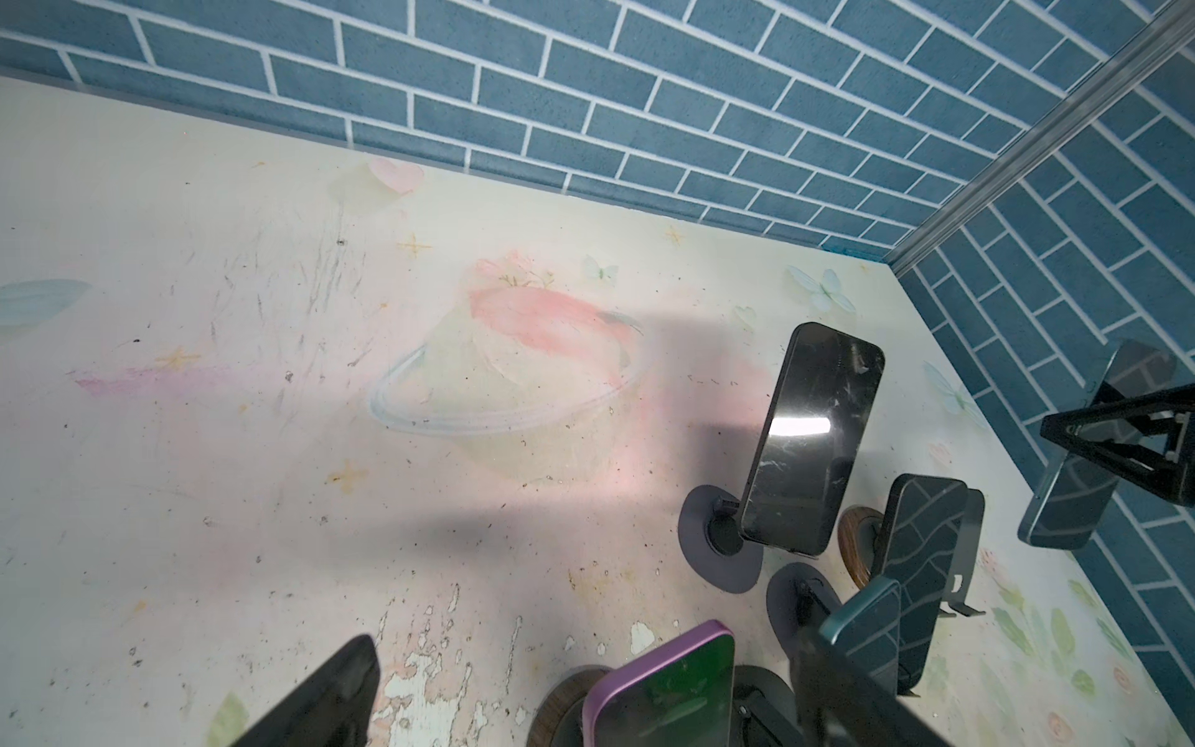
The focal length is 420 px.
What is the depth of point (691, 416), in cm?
42.0
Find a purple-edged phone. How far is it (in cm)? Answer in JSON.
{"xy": [661, 701], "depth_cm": 16.4}
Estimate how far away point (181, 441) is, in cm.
26.7
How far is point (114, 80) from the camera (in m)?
0.387
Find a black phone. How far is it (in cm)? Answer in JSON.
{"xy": [831, 369], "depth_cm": 29.1}
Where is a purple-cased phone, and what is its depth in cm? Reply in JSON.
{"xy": [711, 629], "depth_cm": 17.3}
